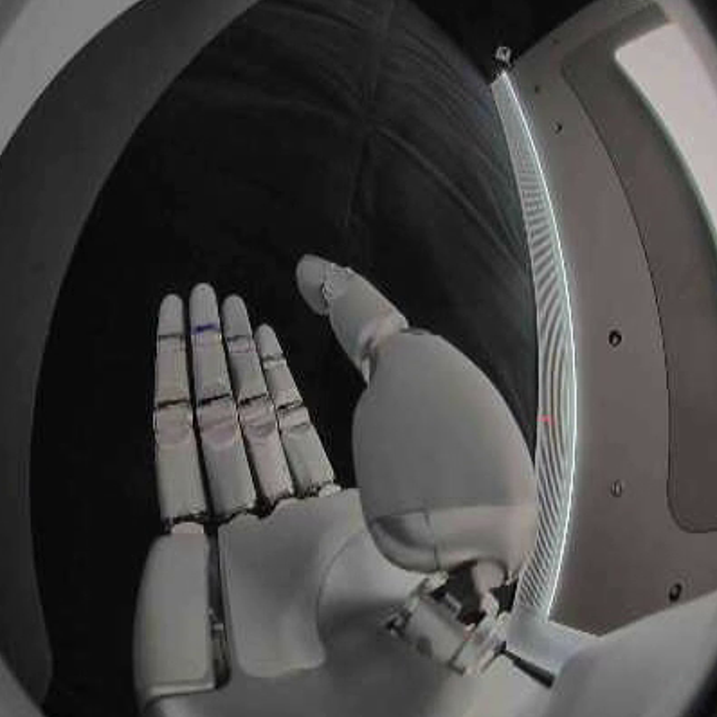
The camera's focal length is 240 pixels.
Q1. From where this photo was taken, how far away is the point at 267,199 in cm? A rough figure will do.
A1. Seen from the camera, the point at 267,199 lies at a depth of 55 cm.

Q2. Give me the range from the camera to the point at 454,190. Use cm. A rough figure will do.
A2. The scene depth at the point at 454,190 is 98 cm.

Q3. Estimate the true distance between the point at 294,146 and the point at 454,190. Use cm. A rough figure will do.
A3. The segment joining the point at 294,146 and the point at 454,190 has a length of 75 cm.

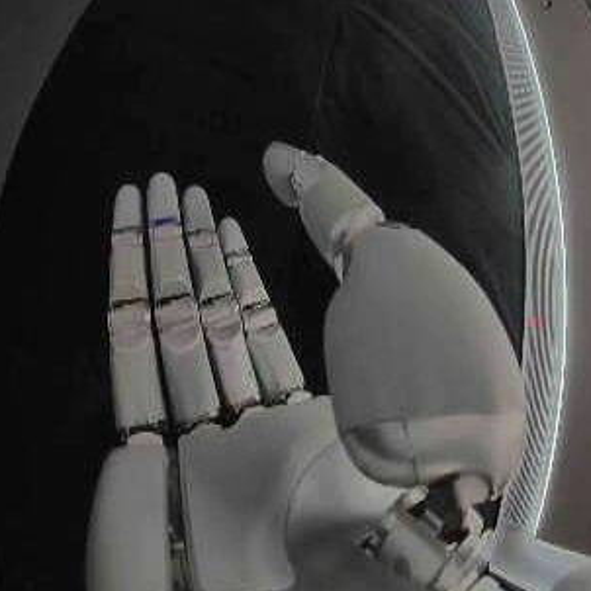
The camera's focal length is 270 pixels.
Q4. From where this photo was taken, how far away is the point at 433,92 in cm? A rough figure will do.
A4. Seen from the camera, the point at 433,92 lies at a depth of 81 cm.

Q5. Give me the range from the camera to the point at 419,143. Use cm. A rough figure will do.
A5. The scene depth at the point at 419,143 is 76 cm.

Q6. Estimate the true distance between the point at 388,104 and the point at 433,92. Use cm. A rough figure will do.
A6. The segment joining the point at 388,104 and the point at 433,92 has a length of 29 cm.

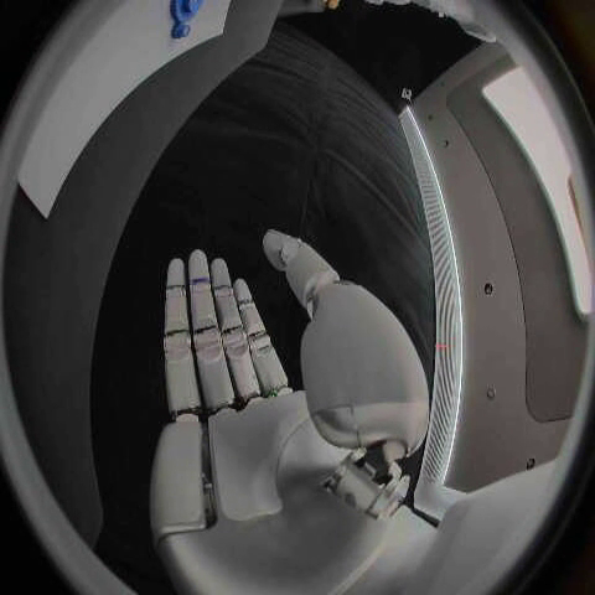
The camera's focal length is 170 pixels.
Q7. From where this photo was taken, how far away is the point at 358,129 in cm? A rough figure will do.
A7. Seen from the camera, the point at 358,129 lies at a depth of 103 cm.

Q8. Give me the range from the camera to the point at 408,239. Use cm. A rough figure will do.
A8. The scene depth at the point at 408,239 is 101 cm.

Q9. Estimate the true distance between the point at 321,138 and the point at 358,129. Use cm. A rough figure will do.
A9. The segment joining the point at 321,138 and the point at 358,129 has a length of 53 cm.

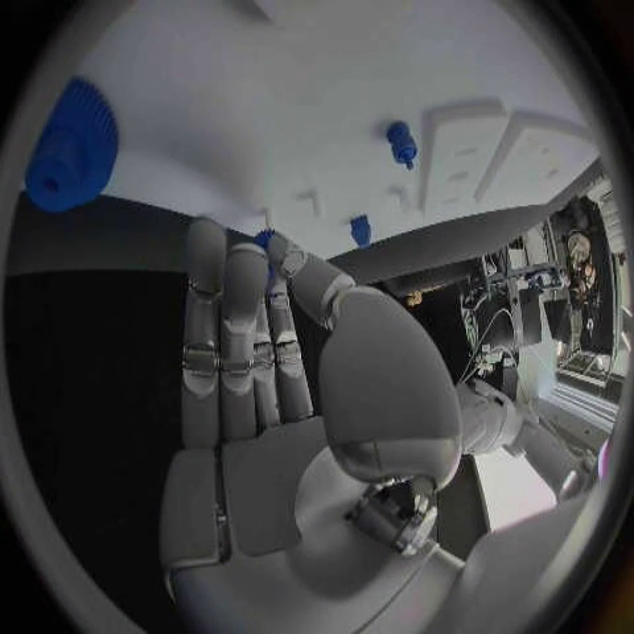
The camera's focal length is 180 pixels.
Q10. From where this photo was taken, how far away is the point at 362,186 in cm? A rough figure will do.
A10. Seen from the camera, the point at 362,186 lies at a depth of 12 cm.

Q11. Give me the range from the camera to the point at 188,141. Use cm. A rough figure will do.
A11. The scene depth at the point at 188,141 is 6 cm.

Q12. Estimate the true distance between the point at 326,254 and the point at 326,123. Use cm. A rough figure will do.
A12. The segment joining the point at 326,254 and the point at 326,123 has a length of 19 cm.

